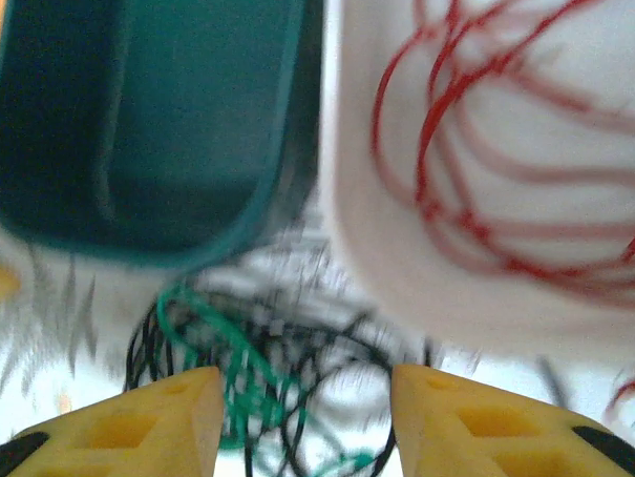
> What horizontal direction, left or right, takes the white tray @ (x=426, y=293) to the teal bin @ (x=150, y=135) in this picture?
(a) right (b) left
(b) left
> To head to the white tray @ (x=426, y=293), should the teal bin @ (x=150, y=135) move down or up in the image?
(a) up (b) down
(b) down
